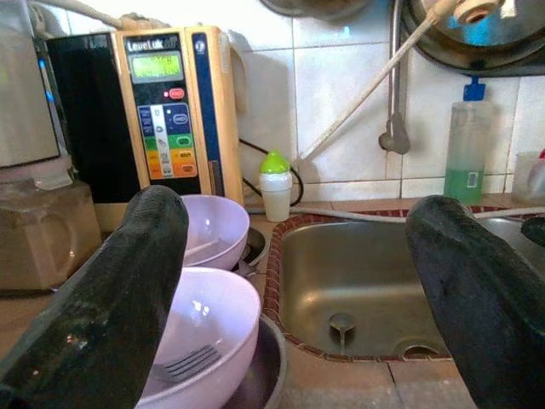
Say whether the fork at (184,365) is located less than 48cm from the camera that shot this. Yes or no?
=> Yes.
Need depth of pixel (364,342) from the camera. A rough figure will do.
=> Approximately 52cm.
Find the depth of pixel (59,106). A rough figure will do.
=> Approximately 46cm.
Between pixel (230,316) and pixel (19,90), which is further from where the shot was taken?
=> Pixel (19,90).
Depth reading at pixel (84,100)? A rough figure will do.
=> Approximately 46cm.
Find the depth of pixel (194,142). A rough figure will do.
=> Approximately 47cm.
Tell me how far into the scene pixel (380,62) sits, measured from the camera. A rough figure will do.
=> Approximately 59cm.
